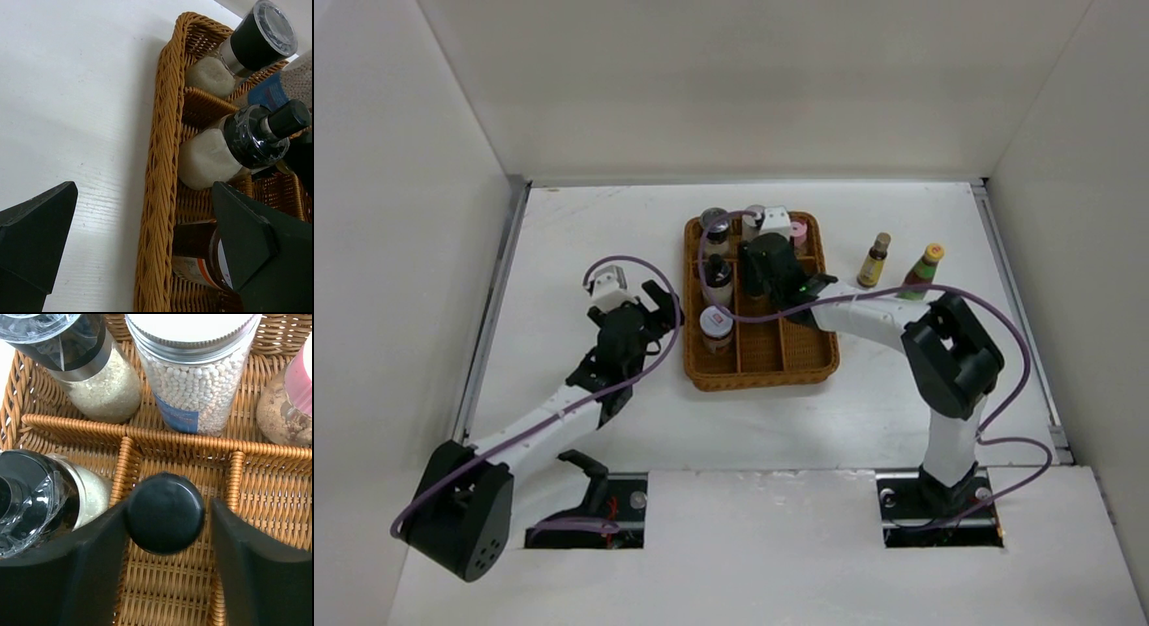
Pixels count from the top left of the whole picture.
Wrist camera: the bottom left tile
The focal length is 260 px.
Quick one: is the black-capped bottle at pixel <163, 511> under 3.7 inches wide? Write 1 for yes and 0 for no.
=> 1
